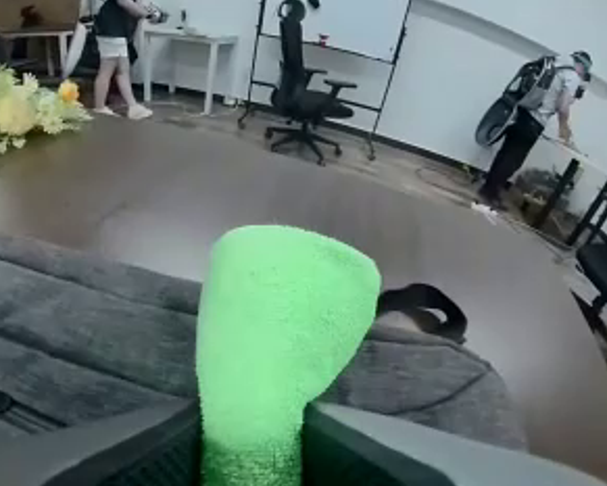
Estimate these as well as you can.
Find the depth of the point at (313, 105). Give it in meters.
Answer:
2.063 meters.
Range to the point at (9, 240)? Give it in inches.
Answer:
5.9 inches.
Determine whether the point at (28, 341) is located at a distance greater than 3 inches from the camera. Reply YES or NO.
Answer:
YES.
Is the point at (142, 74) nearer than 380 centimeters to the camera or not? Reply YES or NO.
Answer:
YES.
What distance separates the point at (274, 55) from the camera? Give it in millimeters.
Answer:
2719 millimeters.
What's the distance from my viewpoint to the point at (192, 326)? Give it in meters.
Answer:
0.144 meters.
